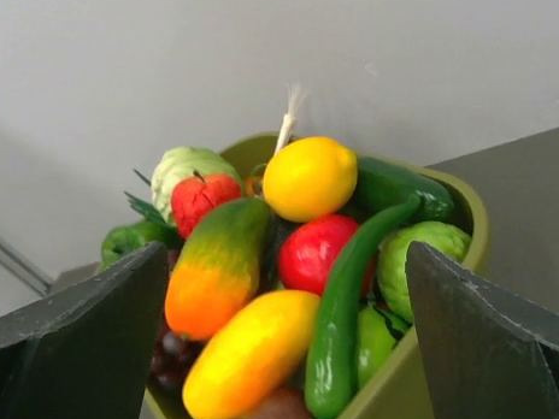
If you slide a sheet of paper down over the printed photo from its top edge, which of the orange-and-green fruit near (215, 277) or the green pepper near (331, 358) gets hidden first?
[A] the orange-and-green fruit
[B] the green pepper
A
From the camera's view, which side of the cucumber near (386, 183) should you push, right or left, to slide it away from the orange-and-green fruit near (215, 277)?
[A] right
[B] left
B
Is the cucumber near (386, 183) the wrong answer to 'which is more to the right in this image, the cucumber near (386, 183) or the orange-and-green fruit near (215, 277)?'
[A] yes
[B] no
B
